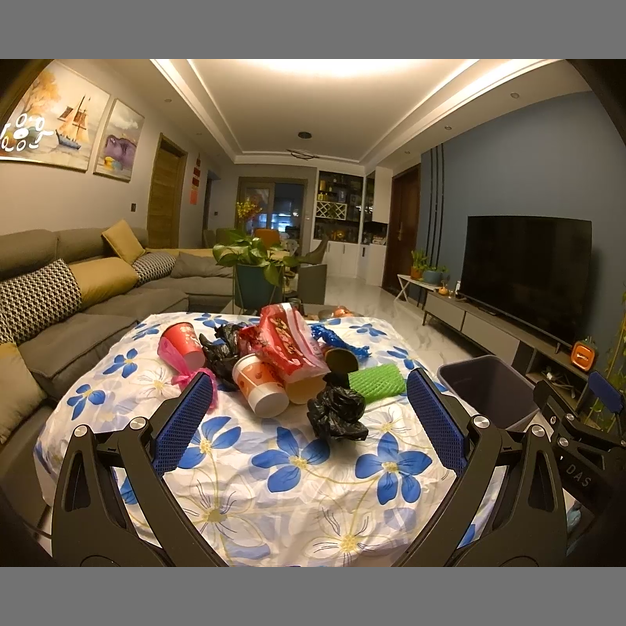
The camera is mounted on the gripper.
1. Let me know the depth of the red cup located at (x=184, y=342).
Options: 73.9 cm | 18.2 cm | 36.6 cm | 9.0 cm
36.6 cm
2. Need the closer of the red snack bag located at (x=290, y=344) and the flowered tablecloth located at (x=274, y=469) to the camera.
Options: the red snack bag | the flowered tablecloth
the flowered tablecloth
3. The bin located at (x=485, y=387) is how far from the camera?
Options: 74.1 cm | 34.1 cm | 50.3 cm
50.3 cm
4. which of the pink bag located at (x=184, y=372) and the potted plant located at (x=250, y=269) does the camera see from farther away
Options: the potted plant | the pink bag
the potted plant
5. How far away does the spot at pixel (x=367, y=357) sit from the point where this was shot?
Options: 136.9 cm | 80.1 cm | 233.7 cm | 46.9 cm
46.9 cm
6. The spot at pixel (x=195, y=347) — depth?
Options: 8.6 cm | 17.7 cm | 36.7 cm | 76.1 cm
36.7 cm
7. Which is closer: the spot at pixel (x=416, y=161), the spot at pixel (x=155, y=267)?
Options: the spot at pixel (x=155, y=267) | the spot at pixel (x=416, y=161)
the spot at pixel (x=155, y=267)
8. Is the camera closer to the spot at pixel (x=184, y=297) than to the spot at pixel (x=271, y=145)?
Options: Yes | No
Yes
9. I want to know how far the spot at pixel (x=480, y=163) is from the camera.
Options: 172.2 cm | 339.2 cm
172.2 cm
